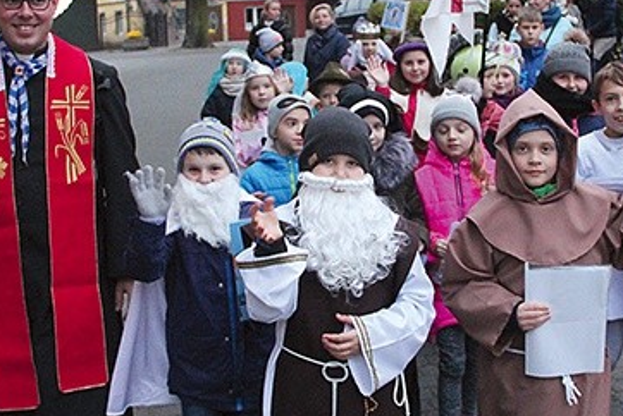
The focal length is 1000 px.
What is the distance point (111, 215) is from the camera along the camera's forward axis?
3611 mm

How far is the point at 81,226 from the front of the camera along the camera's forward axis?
3.54 m

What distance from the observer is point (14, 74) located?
3.48 meters

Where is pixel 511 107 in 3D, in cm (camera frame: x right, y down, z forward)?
(73, -37, 365)

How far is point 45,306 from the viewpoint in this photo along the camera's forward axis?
355 centimetres

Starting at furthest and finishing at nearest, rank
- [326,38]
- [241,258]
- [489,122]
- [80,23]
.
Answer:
1. [80,23]
2. [326,38]
3. [489,122]
4. [241,258]

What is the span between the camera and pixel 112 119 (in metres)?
3.62

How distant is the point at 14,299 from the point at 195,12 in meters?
38.2

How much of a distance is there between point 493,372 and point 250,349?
921 millimetres

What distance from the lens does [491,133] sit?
6.02 metres

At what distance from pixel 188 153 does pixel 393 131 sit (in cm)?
156

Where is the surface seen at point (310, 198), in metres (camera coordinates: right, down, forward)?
(0.00, -0.03, 3.55)

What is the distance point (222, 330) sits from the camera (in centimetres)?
383

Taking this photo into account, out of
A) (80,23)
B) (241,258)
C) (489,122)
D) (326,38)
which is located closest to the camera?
(241,258)

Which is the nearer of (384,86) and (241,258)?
(241,258)

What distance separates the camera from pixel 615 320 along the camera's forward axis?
4.61m

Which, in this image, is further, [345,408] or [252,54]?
[252,54]

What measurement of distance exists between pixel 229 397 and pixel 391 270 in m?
0.83

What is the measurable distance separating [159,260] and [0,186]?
0.61m

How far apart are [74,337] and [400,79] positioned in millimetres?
3597

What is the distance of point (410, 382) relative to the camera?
3.75m

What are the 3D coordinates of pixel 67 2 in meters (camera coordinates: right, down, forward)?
(-0.91, -0.77, 3.71)

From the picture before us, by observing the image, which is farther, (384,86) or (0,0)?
(384,86)
